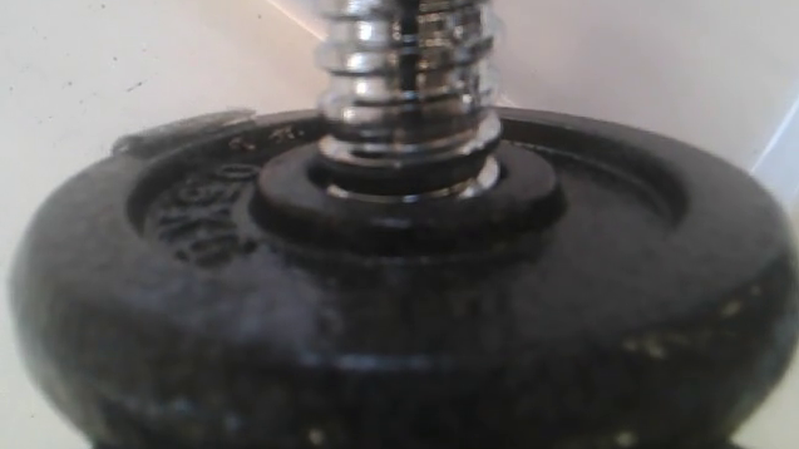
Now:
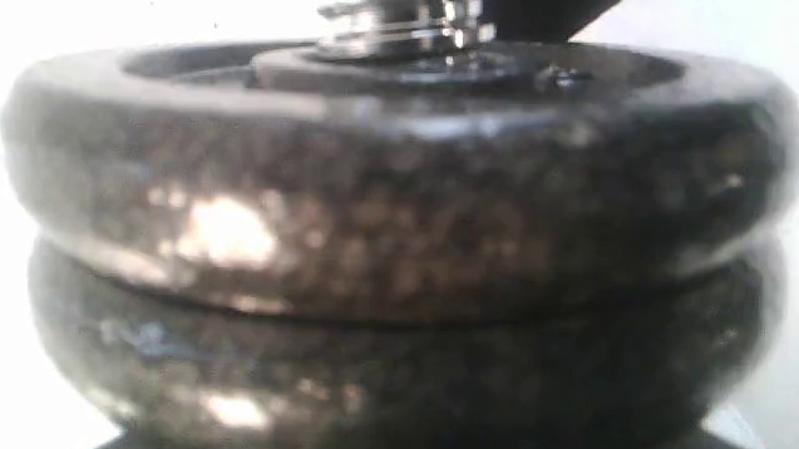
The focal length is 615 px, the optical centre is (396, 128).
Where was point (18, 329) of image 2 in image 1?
out of view
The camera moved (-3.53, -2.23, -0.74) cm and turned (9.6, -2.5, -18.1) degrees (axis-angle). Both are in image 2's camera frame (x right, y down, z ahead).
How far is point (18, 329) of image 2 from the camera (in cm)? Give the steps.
In image 1: out of view, so can't triangulate
Depth by eye ~ 17.5 cm
